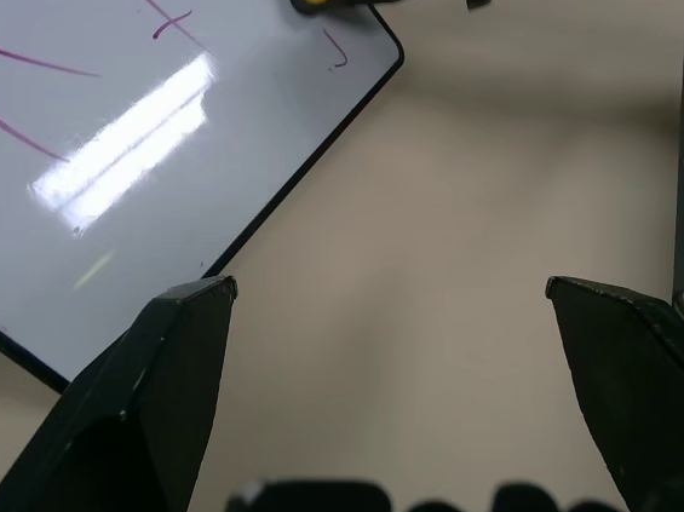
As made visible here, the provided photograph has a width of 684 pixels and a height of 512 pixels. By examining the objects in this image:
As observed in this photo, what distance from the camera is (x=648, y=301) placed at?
0.074 m

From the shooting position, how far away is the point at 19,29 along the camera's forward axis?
180 millimetres

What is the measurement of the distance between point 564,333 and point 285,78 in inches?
8.01

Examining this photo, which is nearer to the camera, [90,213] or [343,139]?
[90,213]

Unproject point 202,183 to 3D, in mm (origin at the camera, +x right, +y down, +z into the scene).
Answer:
(-61, -32, 212)

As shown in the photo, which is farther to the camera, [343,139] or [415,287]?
[343,139]

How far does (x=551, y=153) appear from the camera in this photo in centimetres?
28.2

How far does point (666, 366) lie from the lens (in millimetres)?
64

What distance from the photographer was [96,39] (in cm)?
19.6

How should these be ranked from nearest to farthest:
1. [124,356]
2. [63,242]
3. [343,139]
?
1. [124,356]
2. [63,242]
3. [343,139]

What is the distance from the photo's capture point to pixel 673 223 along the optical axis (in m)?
0.262

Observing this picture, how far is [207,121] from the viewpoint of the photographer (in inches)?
8.63

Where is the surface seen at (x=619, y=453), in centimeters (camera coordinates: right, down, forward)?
(4.4, 3.2, 7.5)

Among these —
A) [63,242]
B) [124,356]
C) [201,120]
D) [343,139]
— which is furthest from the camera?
[343,139]

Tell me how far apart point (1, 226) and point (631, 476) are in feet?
0.629

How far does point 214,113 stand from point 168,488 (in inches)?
7.38

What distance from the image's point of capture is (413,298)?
0.217m

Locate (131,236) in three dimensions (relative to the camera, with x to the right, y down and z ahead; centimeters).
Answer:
(-8.3, -0.8, 19.0)

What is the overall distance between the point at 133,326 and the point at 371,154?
21.3 cm

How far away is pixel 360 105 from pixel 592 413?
230 millimetres

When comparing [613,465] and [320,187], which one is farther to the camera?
[320,187]

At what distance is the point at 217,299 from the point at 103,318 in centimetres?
10.8

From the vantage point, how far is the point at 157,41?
0.697ft
